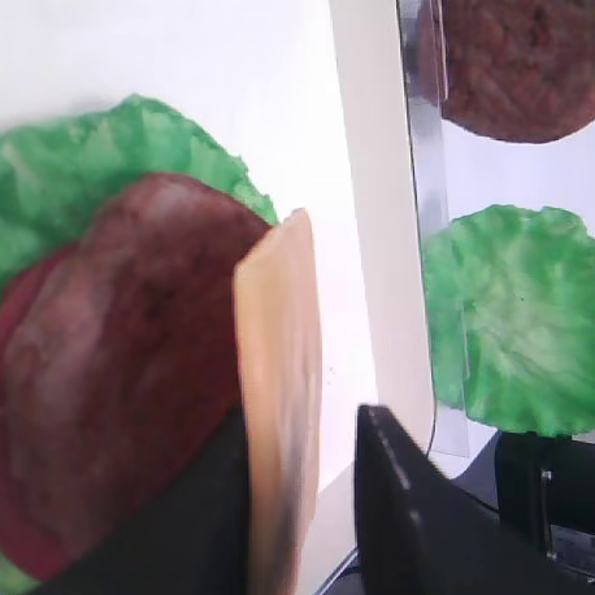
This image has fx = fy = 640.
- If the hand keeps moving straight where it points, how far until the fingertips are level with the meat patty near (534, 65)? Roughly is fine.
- Only counting the approach direction, the meat patty near (534, 65) is forward of the fingertip plane by 17 cm.
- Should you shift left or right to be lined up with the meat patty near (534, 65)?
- Relative to the end effector, the meat patty near (534, 65) falls on the right.
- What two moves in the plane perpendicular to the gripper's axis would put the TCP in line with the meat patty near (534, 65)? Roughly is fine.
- To line the gripper up with the meat patty near (534, 65) in its own frame, it should move 9 cm to the right and 6 cm up.
